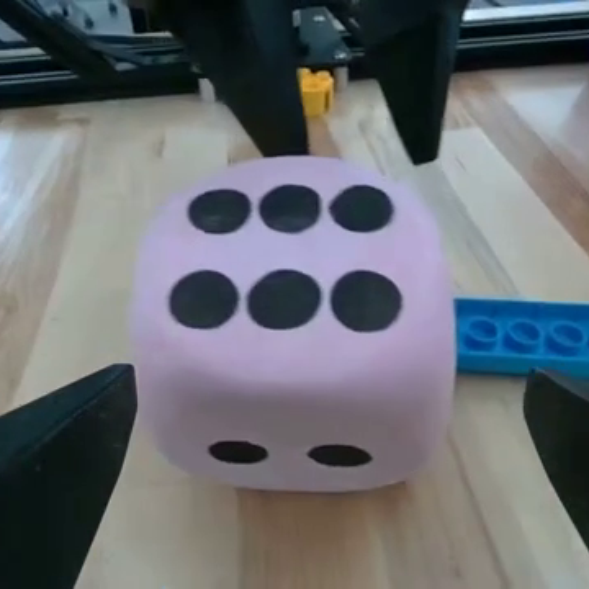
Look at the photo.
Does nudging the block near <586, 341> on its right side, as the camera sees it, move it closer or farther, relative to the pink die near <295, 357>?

closer

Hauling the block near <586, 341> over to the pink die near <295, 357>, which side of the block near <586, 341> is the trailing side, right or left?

right

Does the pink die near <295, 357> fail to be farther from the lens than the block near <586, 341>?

yes

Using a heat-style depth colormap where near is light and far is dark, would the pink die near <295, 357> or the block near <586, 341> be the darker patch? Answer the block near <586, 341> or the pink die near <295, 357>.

the block

